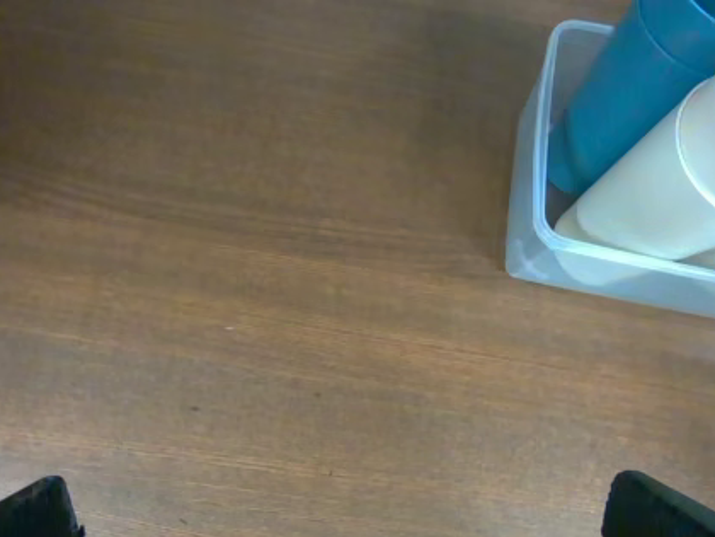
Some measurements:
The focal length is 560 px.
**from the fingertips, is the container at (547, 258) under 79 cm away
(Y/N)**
Y

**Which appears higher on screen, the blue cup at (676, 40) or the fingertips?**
the blue cup at (676, 40)

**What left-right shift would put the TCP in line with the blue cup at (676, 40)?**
18.1 cm to the right

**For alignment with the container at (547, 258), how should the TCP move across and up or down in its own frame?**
14.2 cm to the right, 6.9 cm down

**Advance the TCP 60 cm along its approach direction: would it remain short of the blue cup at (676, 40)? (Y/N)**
N

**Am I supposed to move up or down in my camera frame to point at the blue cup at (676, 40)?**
up

